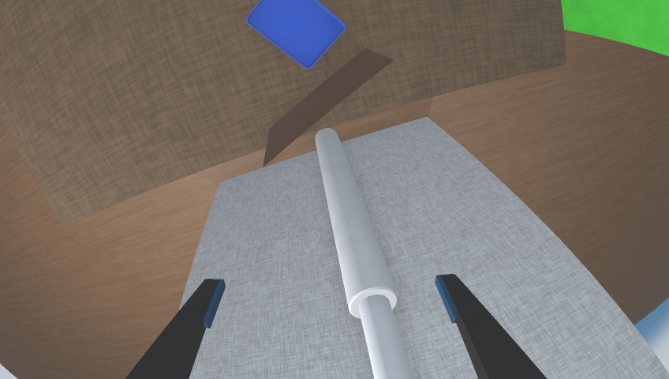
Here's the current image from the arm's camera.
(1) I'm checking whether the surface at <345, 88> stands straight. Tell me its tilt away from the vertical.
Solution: 0°
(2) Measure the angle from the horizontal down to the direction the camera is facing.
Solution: 60°
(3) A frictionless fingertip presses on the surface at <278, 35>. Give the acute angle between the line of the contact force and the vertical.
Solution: 0°
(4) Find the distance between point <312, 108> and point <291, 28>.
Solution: 10 cm
